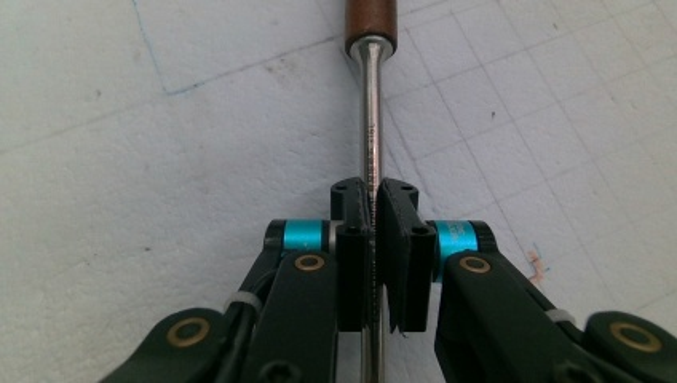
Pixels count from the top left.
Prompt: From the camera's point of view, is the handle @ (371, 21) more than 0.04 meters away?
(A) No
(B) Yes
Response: B

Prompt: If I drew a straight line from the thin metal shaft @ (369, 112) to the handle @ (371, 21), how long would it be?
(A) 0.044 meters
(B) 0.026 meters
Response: B

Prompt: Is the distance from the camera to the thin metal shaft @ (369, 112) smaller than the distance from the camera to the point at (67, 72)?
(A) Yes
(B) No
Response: A

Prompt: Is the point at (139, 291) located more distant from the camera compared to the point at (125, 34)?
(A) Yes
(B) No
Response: B

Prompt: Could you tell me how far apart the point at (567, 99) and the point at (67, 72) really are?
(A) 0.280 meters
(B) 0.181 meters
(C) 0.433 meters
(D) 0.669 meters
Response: B

